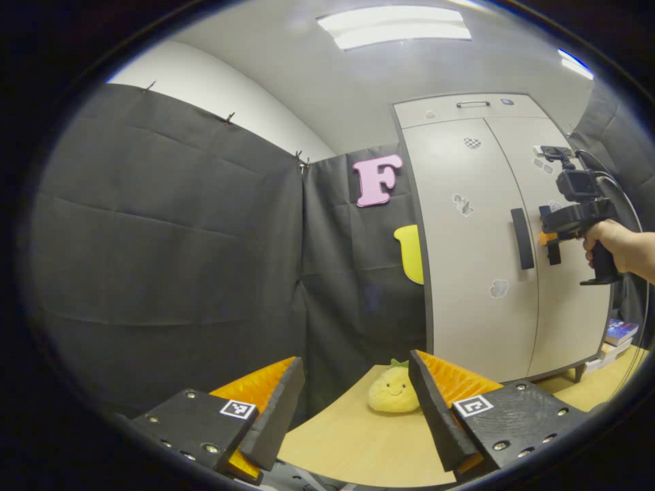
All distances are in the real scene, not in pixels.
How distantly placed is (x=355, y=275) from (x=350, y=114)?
82.10 inches

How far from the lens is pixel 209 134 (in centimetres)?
79.0

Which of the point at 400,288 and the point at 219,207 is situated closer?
the point at 219,207

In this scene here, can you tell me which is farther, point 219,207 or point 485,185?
point 219,207

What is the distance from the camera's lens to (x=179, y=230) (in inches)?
26.03

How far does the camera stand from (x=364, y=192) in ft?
3.94

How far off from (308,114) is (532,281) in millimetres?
2618

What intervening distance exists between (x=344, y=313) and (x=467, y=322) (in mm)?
787

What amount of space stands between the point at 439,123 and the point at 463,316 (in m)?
0.62

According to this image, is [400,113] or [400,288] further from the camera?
[400,288]

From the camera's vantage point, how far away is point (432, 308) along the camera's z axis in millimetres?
459

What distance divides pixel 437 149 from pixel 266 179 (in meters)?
0.90

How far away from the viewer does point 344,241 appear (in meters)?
1.21

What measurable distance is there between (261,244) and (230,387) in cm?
95.5

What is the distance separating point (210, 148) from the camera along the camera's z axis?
0.80 meters

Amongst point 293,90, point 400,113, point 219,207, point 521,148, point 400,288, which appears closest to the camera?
point 521,148

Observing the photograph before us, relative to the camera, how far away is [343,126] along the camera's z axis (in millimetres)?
2271

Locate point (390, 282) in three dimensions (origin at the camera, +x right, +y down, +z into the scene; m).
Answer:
(0.315, 0.213, 1.047)

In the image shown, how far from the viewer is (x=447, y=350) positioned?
41.6 cm

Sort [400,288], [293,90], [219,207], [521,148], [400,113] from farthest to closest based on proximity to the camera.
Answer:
[293,90], [400,288], [219,207], [400,113], [521,148]

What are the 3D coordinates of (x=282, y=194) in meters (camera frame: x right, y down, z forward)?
(-0.265, -0.335, 1.208)

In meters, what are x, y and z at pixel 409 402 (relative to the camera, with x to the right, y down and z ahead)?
(0.230, 0.537, 0.460)

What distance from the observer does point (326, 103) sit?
6.256 feet
